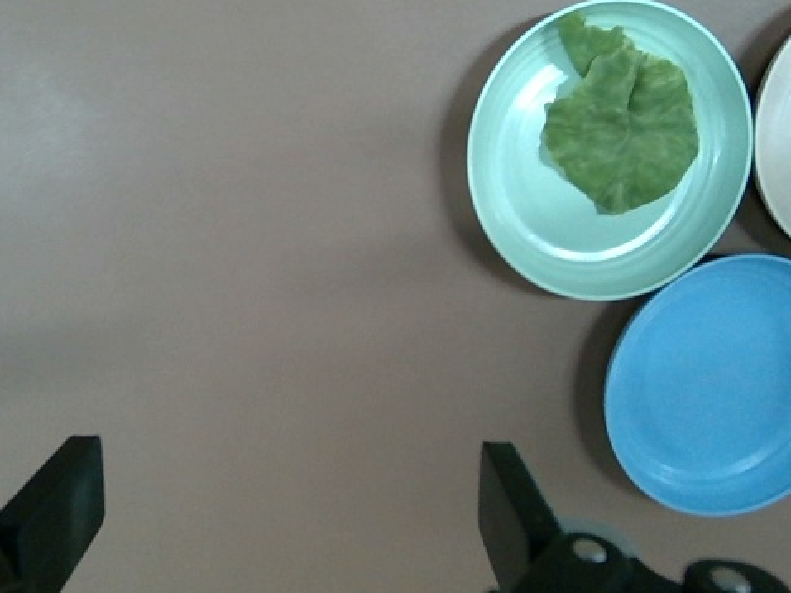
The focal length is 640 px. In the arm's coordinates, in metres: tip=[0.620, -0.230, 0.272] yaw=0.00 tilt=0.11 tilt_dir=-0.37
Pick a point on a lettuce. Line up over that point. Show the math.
Lettuce: at (621, 125)
Going straight down, the gripper lands at: (277, 270)
Gap right in the image: about 0.229 m
Gap up in the image: about 0.093 m
Image right, in the arm's axes = (cos(yaw), sin(yaw)) = (cos(0.00), sin(0.00)) = (1.000, 0.000)
Image up, in the arm's axes = (-sin(yaw), cos(yaw)) = (0.000, 1.000)
Move = gap right * image right + gap up * image up = 0.229 * (1.000, 0.000) + 0.093 * (0.000, 1.000) = (0.229, 0.093) m
New position = tip + move = (0.620, -0.230) + (0.229, 0.093) = (0.849, -0.137) m
Distance to move = sqrt(0.229^2 + 0.093^2) = 0.247 m
Lined up before the move (within 0.02 m)? 0.247 >= 0.02, so no
